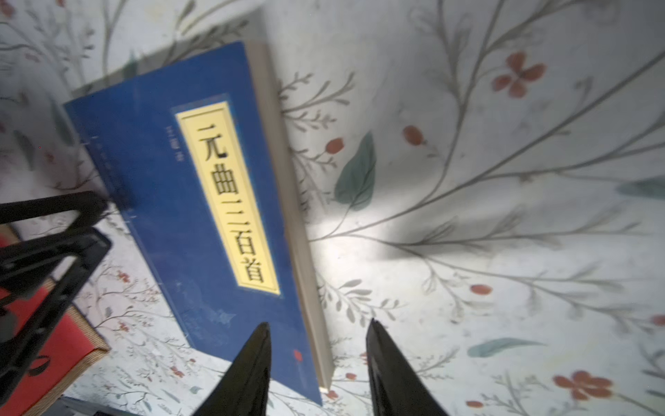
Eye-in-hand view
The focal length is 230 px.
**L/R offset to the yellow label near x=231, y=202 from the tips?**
Roughly 4.6 cm to the left.

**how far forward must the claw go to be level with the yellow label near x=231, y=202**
About 3.9 cm.

